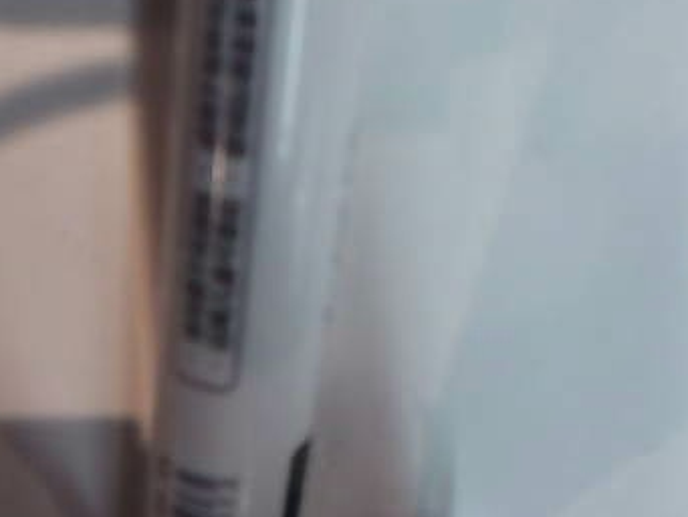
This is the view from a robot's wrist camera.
From the lens, the spot at pixel (358,320) is about 9cm away.
The camera's distance to the spot at pixel (152,511) comes out to 9cm.
The spot at pixel (674,164) appears at a camera distance of 8cm.
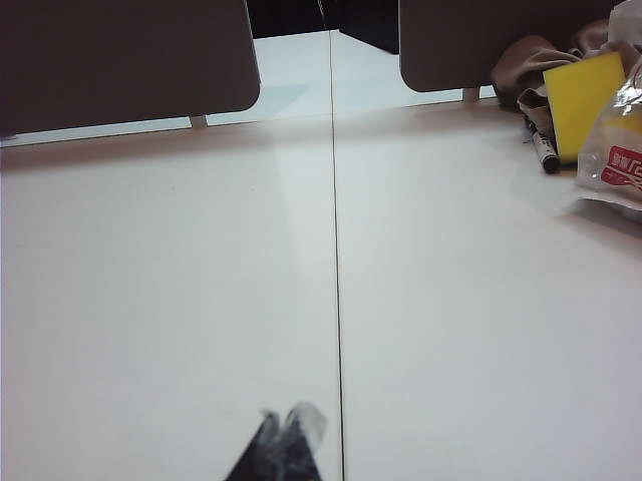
From the lens, the spot at pixel (250,439) is about 24cm away.
The camera's distance to the spot at pixel (226,211) comes out to 46cm.
The spot at pixel (180,157) appears at a camera distance of 60cm.
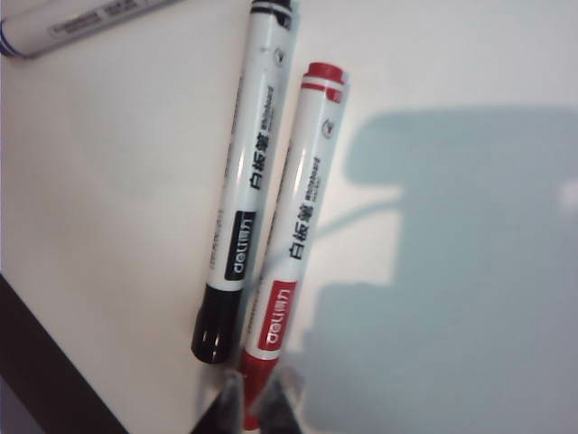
From the lens, the spot at pixel (354,199) is about 16cm away.
The camera's distance to the spot at pixel (441,361) comes out to 16cm.
The spot at pixel (340,299) appears at a camera distance of 17cm.
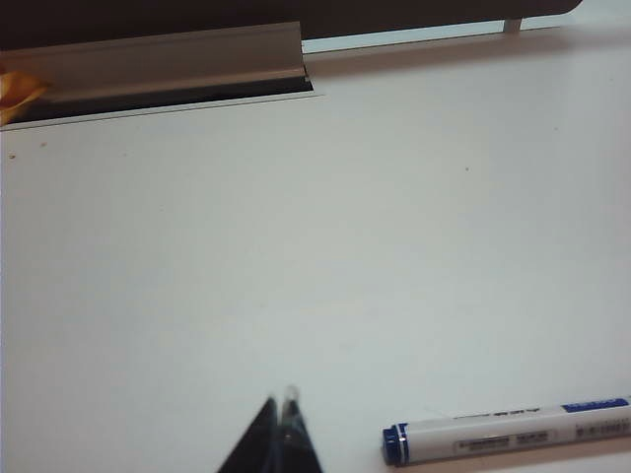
From the lens, the spot at pixel (238,111) is about 51cm away.
The camera's distance to the spot at pixel (498,407) comes out to 21cm.
The spot at pixel (423,304) appears at a camera distance of 27cm.
